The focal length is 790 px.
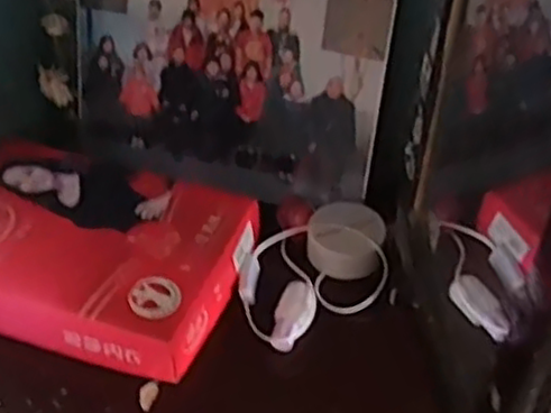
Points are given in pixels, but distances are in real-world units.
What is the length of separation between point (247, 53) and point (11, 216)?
347 mm

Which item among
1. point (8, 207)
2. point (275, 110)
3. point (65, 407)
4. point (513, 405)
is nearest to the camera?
point (513, 405)

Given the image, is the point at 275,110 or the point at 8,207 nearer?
the point at 8,207

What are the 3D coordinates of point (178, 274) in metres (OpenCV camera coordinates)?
(-0.107, 0.076, 0.866)

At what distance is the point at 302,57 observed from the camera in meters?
0.986

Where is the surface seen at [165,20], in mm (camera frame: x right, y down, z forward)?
(-139, -230, 1023)

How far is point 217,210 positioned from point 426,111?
338 mm

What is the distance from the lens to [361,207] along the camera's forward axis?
101.0 cm

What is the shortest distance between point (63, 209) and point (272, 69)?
30.8cm

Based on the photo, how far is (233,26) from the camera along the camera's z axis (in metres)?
0.994

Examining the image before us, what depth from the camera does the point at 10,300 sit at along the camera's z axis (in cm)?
84.4

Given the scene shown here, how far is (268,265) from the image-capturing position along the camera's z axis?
95.6cm

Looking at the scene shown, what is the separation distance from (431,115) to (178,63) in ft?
1.444

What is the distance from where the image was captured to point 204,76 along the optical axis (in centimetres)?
102.6

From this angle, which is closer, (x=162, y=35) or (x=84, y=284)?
(x=84, y=284)

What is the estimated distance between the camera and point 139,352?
0.811 meters

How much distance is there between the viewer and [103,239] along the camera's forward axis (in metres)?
0.881

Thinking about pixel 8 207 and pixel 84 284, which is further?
pixel 8 207

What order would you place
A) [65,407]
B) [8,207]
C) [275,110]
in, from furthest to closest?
[275,110] → [8,207] → [65,407]

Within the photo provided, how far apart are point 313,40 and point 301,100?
0.240ft

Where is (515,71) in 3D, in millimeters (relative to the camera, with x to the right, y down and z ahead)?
(319, -177, 1079)

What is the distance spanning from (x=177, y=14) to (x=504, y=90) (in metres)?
0.433

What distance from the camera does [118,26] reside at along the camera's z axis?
1.040 m
